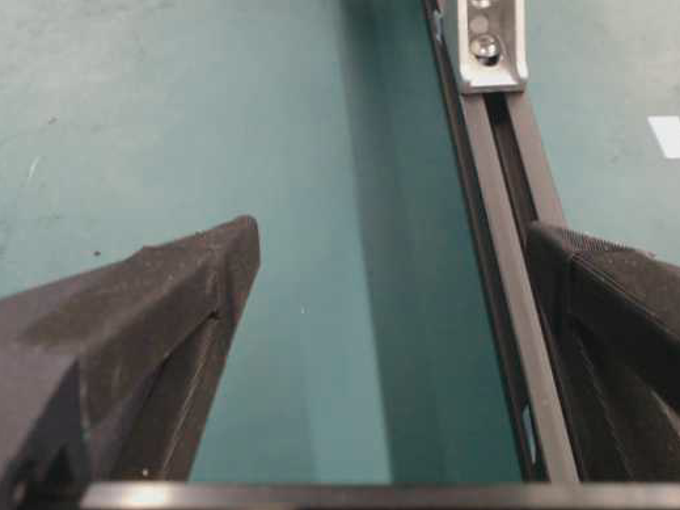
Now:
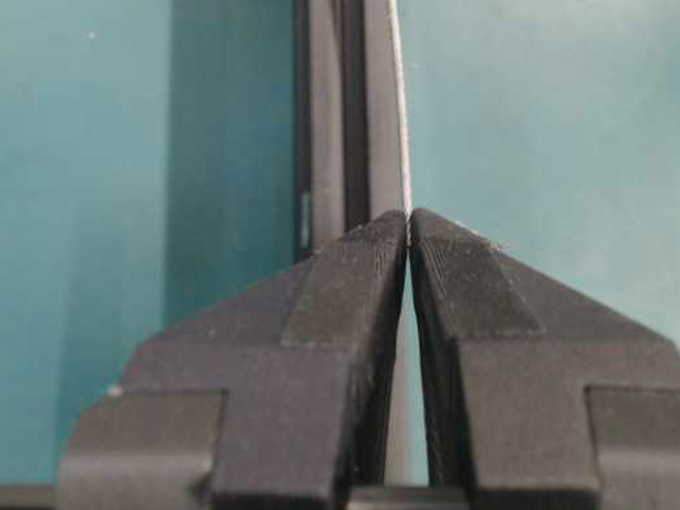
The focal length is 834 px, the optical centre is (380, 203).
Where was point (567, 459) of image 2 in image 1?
on the gripper
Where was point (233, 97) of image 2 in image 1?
[436, 340]
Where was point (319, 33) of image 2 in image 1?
[509, 259]
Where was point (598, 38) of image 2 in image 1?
out of view
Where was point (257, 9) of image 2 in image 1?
[442, 261]
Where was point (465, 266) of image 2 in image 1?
on the gripper
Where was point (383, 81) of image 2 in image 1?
hidden
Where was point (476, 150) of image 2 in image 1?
hidden
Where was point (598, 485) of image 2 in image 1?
on the gripper
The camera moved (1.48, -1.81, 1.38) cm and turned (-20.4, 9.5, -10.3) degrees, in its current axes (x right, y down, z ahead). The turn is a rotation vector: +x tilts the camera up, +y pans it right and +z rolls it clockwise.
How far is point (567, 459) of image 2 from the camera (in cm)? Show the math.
Same point in image 1: it moves with the camera, so can't triangulate
Depth ≈ 8.1 cm
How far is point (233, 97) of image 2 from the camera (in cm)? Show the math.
Same point in image 1: (436, 340)
Lens distortion: small
Corrected for the turn = (436, 340) rotated by (20.4, -9.5, 10.3) degrees = (298, 36)
Parallax in x = 298 - 233 = 65 px
Pixels from centre = 298 - 380 = -82 px
Depth = (focal length * move right - pixels from centre * move ahead) / parallax = (834 * 1.48 - (-82) * 1.38) / 65 = (1234.32 - (-113.16)) / 65 = 1347.48 / 65 = 20.7 cm
